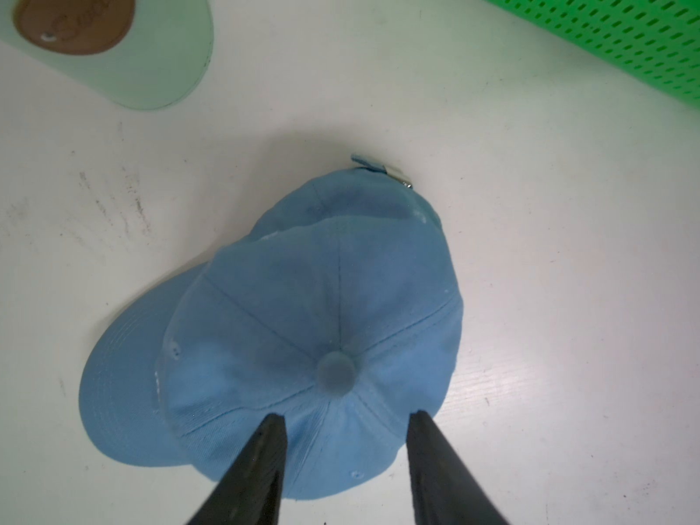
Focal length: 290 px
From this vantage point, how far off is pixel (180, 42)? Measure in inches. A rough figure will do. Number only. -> 7
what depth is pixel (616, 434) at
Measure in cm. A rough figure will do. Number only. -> 24
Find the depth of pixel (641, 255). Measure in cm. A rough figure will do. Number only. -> 22
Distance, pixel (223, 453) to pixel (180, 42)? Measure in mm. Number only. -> 225
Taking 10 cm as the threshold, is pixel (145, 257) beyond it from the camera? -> yes
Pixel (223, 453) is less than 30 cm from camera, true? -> yes
